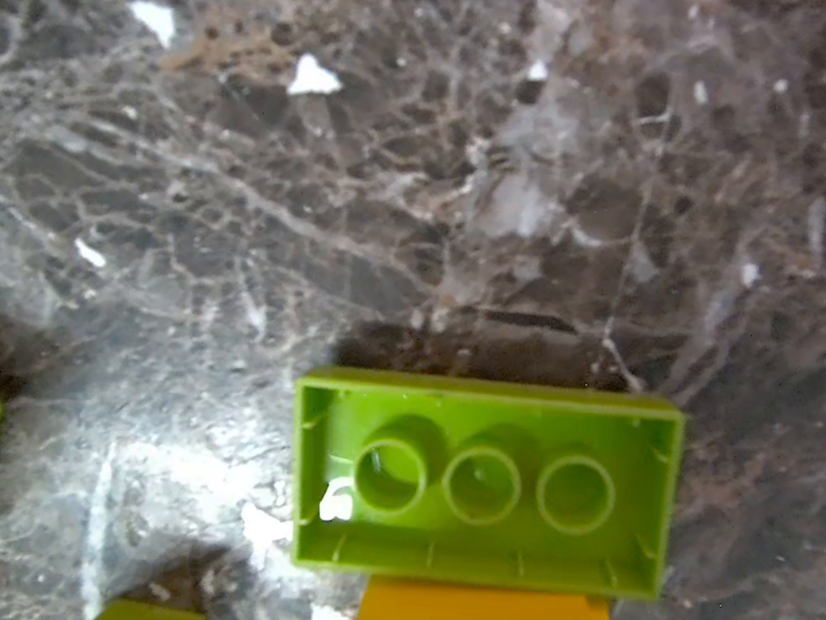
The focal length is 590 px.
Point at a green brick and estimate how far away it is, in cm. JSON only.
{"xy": [471, 481], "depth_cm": 10.1}
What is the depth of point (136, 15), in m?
0.10
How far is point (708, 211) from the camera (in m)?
0.10
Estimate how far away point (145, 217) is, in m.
0.11
